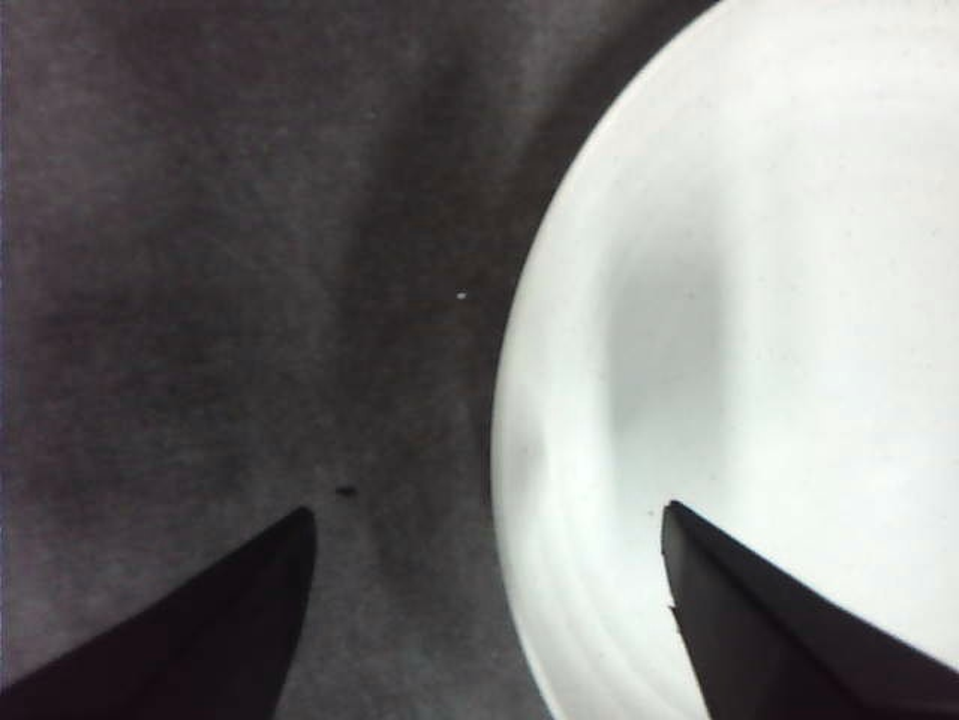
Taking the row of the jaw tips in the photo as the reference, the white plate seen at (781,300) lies above it.
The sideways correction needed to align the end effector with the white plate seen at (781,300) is 66mm to the right.
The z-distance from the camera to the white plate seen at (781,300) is 159mm.
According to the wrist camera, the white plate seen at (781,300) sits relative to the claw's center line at 28mm up.
